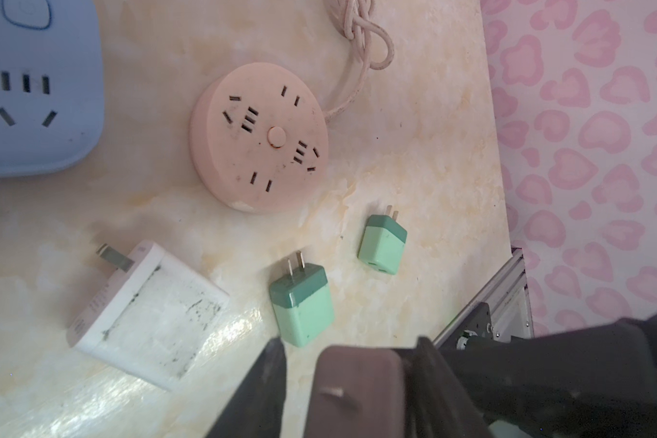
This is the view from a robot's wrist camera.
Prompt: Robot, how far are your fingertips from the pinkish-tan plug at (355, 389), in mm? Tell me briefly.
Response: The straight-line distance between the gripper tips and the pinkish-tan plug at (355, 389) is 23 mm.

